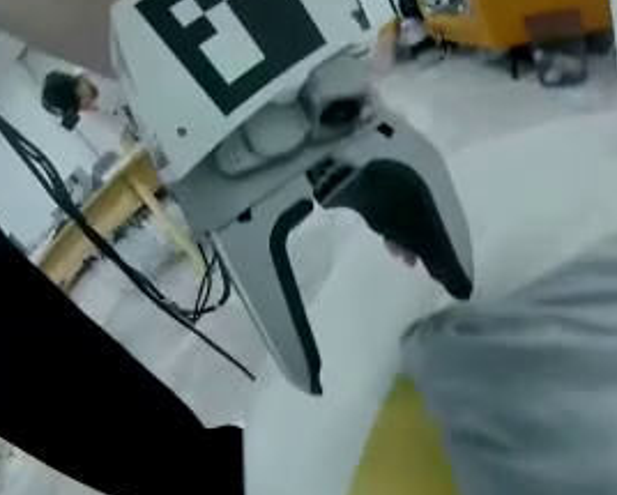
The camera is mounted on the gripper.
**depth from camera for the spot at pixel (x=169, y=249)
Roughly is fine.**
Approximately 193 cm.

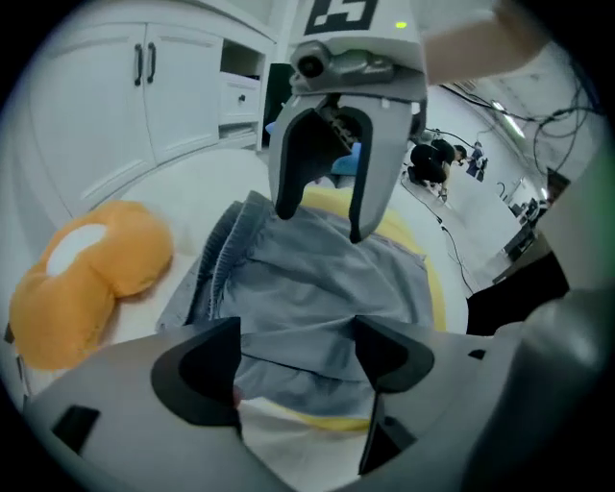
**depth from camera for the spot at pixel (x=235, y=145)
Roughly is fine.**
Approximately 59 cm.

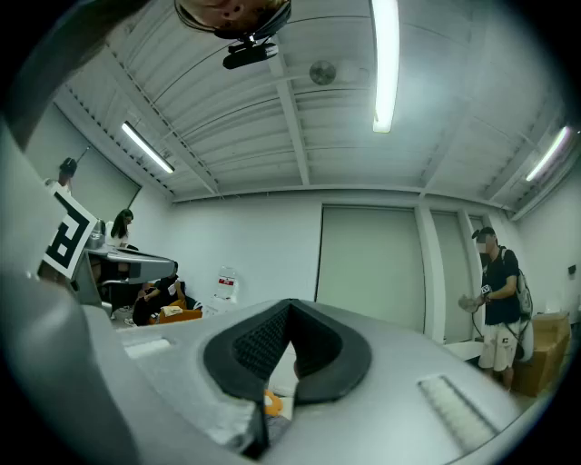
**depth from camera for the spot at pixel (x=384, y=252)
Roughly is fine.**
Approximately 168 cm.

